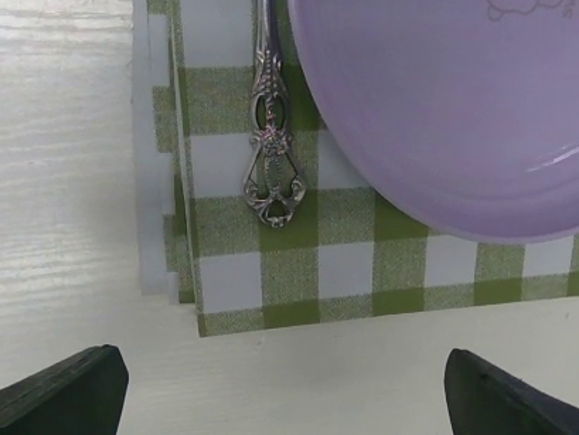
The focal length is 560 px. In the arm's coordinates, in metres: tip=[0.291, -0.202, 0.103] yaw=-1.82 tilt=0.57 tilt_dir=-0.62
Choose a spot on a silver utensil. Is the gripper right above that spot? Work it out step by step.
Silver utensil: pixel (265, 106)
Going straight down, the gripper lands at: (243, 259)
Gap right in the picture ≈ 0.010 m
Gap up in the picture ≈ 0.060 m
Picture right, in the arm's axes = (cos(yaw), sin(yaw)) = (cos(-1.82), sin(-1.82)) = (-0.247, -0.969)
Picture up, in the arm's axes = (-sin(yaw), cos(yaw)) = (0.969, -0.247)
Move = gap right · picture right + gap up · picture up = 0.010 · (-0.247, -0.969) + 0.060 · (0.969, -0.247) = (0.056, -0.025) m
Goal = tip + move = (0.291, -0.202) + (0.056, -0.025) = (0.347, -0.227) m
Length of the move = √(0.056² + (-0.025)²) = 0.061 m
Lined up (within 0.02 m)? 0.061 ≥ 0.02, so no
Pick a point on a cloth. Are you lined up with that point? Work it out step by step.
Cloth: pixel (265, 277)
Going straight down, the gripper lands at: (243, 259)
Gap right in the picture ≈ 0.009 m
Gap up in the picture ≈ -0.008 m
Picture right, in the arm's axes = (cos(yaw), sin(yaw)) = (cos(-1.82), sin(-1.82)) = (-0.247, -0.969)
Picture up, in the arm's axes = (-sin(yaw), cos(yaw)) = (0.969, -0.247)
Move = gap right · picture right + gap up · picture up = 0.009 · (-0.247, -0.969) + (-0.008) · (0.969, -0.247) = (-0.010, -0.007) m
Goal = tip + move = (0.291, -0.202) + (-0.010, -0.007) = (0.281, -0.209) m
Length of the move = √((-0.010)² + (-0.007)²) = 0.012 m
Lined up (within 0.02 m)? 0.012 < 0.02, so yes
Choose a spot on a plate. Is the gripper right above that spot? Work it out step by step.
Plate: pixel (506, 92)
Going straight down, the gripper lands at: (243, 259)
Gap right in the picture ≈ 0.108 m
Gap up in the picture ≈ 0.065 m
Picture right, in the arm's axes = (cos(yaw), sin(yaw)) = (cos(-1.82), sin(-1.82)) = (-0.247, -0.969)
Picture up, in the arm's axes = (-sin(yaw), cos(yaw)) = (0.969, -0.247)
Move = gap right · picture right + gap up · picture up = 0.108 · (-0.247, -0.969) + 0.065 · (0.969, -0.247) = (0.036, -0.121) m
Goal = tip + move = (0.291, -0.202) + (0.036, -0.121) = (0.327, -0.323) m
Length of the move = √(0.036² + (-0.121)²) = 0.126 m
Lined up (within 0.02 m)? 0.126 ≥ 0.02, so no
